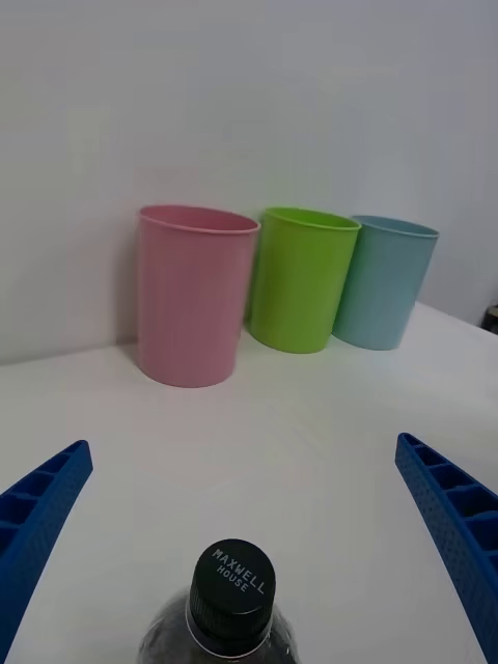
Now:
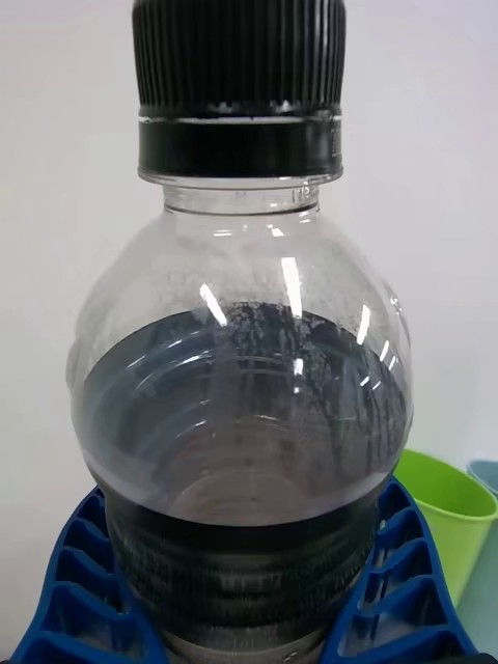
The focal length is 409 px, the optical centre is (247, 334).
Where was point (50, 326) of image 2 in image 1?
out of view
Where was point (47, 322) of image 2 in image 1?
out of view
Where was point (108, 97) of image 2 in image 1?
out of view
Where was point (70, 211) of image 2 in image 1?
out of view
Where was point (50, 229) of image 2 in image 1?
out of view
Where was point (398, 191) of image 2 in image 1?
out of view
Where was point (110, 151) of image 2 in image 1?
out of view
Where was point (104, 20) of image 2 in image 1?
out of view
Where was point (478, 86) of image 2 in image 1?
out of view
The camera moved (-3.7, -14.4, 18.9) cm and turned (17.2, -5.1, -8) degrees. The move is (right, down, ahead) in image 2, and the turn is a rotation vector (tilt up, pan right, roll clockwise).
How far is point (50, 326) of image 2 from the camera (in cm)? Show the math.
Match in image 1: out of view, so can't triangulate
Estimated depth: about 33.8 cm
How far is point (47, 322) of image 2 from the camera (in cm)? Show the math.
Match in image 1: out of view, so can't triangulate
Estimated depth: about 33.6 cm
